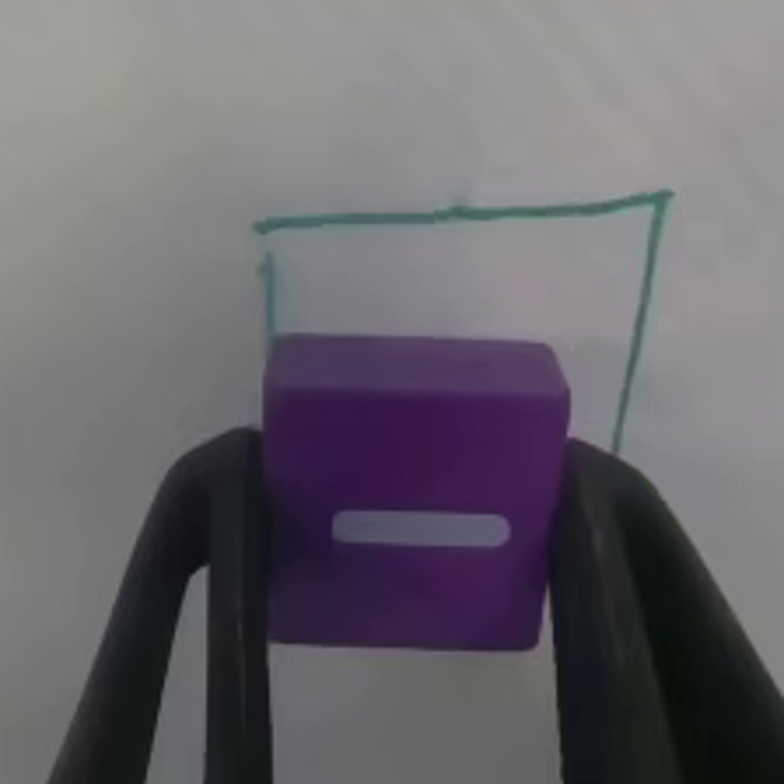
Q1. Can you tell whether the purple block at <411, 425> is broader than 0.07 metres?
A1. No

